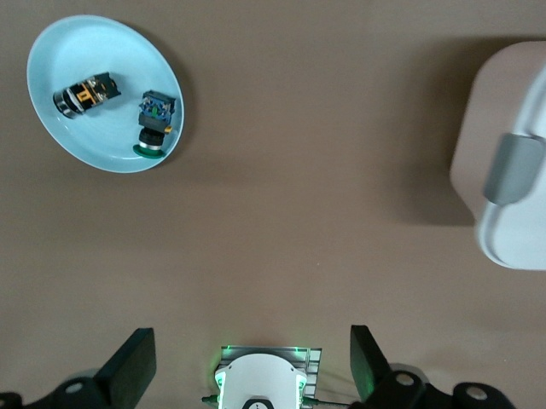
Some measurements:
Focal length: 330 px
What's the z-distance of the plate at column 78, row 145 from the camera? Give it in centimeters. 43.7 cm.
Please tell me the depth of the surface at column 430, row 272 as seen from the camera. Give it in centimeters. Estimated at 54.7 cm.
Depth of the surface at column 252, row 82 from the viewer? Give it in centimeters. The depth is 40.3 cm.
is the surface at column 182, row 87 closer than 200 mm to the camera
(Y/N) N
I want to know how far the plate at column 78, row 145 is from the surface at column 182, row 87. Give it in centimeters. Straight line: 16.4 cm.
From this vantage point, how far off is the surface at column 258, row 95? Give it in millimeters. It's roughly 411 mm from the lens.
